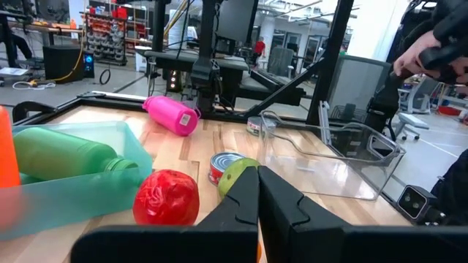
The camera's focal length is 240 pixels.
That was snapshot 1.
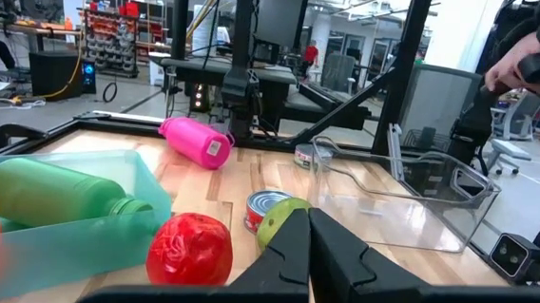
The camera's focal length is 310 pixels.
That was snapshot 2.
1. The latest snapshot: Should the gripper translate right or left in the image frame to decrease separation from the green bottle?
Left
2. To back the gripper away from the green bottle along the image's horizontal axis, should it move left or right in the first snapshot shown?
Right
